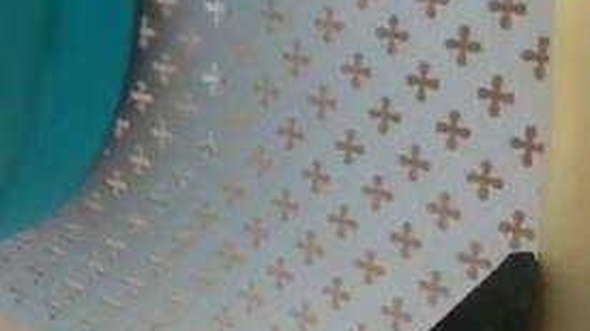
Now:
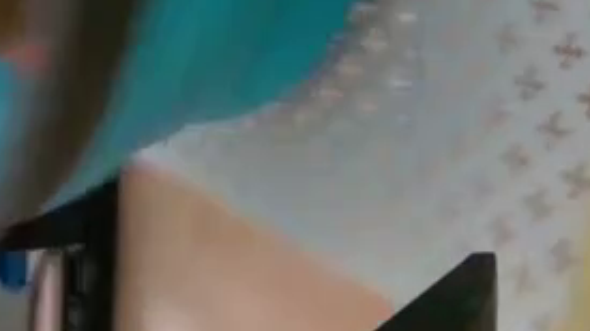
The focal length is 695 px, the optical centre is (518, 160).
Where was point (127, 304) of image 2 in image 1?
out of view
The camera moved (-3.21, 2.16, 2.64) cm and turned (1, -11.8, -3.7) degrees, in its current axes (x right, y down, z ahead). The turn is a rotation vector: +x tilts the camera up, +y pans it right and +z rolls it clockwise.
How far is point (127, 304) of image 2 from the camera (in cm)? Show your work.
In image 1: out of view, so can't triangulate
Depth by eye ~ 57.3 cm
